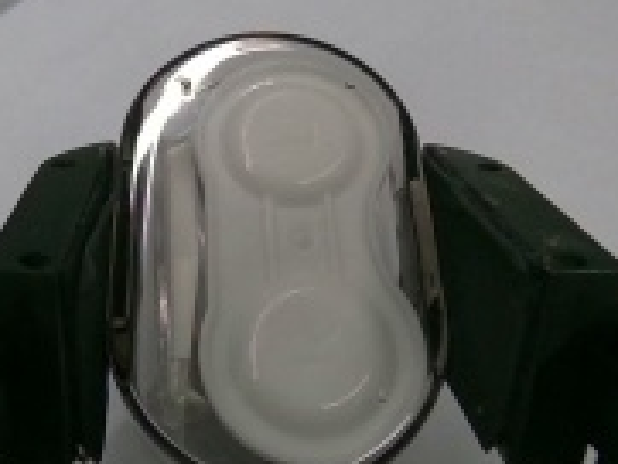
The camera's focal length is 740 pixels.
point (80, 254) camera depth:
7.6 centimeters
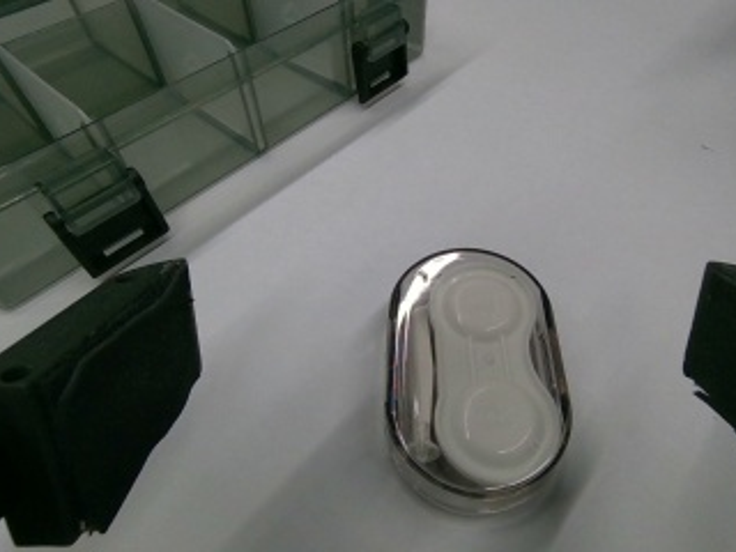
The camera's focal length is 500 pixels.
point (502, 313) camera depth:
12.2 centimeters
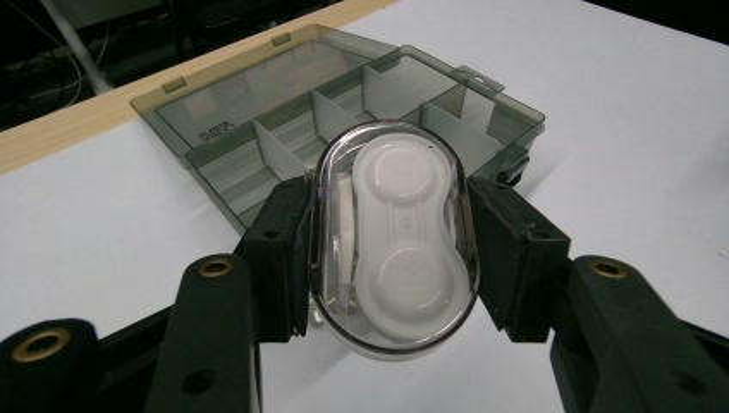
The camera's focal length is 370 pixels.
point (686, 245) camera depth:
22.9 centimeters
